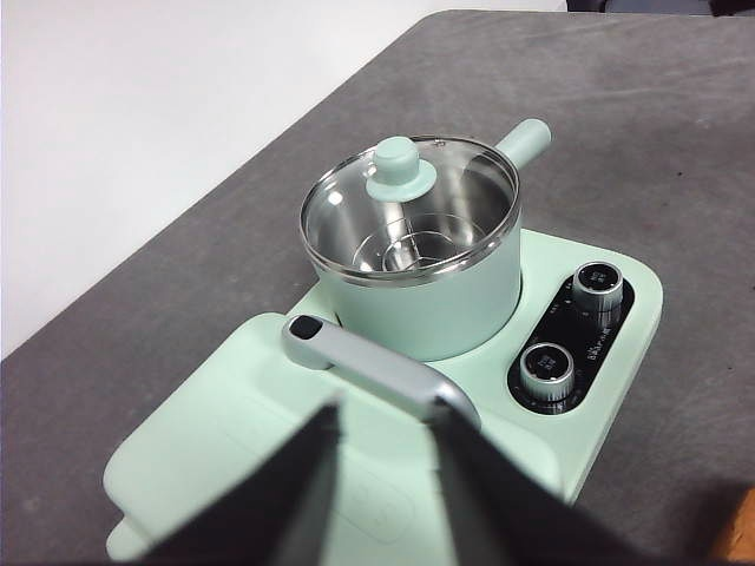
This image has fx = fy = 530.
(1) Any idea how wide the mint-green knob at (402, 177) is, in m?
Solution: A grasp on the mint-green knob at (402, 177) requires a jaw opening of about 0.042 m.
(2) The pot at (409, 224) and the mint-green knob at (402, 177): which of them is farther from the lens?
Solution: From the camera's viewpoint, the farther of the pot at (409, 224) and the mint-green knob at (402, 177) is the pot.
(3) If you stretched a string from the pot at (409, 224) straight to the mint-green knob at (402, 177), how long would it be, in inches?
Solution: Straight-line distance, the pot at (409, 224) to the mint-green knob at (402, 177): 3.7 in.
